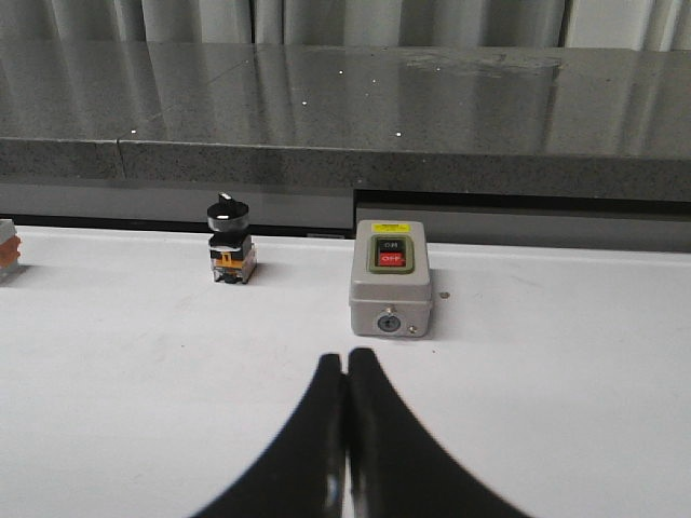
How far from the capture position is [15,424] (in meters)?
0.33

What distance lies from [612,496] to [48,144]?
1.729ft

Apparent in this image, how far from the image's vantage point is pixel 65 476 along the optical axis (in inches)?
11.58

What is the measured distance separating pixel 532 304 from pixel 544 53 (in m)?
0.67

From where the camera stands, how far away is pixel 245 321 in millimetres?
417

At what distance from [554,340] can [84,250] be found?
0.42 meters

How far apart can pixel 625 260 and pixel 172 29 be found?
3.101 feet

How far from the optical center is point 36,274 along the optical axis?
47.5 cm

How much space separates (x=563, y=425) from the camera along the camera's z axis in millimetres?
323

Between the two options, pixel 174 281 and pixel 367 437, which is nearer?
pixel 367 437

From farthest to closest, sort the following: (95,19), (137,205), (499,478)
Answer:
(95,19) → (137,205) → (499,478)

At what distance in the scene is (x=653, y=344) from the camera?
0.39 meters

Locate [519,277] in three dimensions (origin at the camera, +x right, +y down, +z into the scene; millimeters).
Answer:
(156, 28, 469)

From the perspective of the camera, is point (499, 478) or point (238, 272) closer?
point (499, 478)

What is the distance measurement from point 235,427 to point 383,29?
0.91 m

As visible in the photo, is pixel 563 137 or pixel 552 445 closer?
pixel 552 445

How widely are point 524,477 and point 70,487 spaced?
9.64 inches

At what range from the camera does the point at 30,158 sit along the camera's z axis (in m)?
0.51

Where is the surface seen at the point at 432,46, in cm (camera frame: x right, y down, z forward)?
(17.0, -37.5, 100.5)

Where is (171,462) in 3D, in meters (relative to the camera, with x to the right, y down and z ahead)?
(-0.097, 0.122, 0.303)

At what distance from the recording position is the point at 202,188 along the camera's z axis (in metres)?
0.53

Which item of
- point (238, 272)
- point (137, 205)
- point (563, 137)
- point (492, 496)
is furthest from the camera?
point (137, 205)

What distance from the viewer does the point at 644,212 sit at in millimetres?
498
